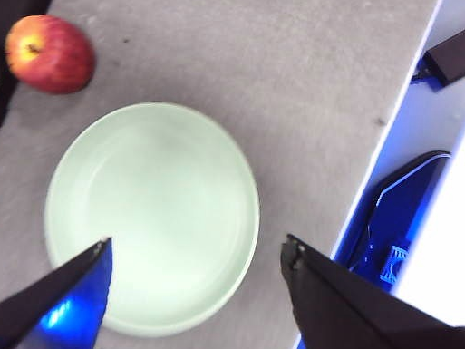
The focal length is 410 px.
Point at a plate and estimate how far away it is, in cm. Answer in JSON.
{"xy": [156, 179], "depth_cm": 38.1}
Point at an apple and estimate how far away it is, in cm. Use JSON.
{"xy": [49, 53], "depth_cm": 35.8}
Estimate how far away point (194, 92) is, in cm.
38.3
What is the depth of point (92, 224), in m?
0.395
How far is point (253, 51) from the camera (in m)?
0.370
